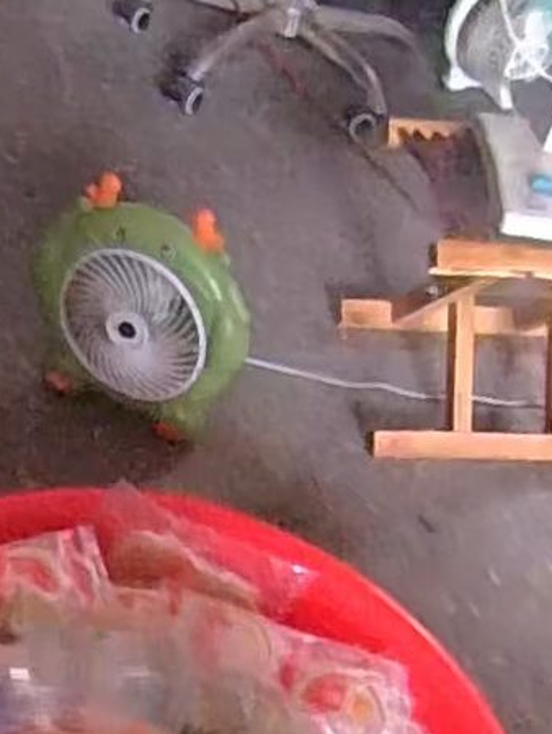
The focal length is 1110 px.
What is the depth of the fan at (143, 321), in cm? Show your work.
Edges: (107, 171), (187, 437)
Real size ≈ 29.8 cm
Size in the image = √((187 − 107)² + (437 − 171)²) = 278 px
Depth = focal length × real size ÷ size in the image = 1110 × 29.8 ÷ 278 = 119.0 cm
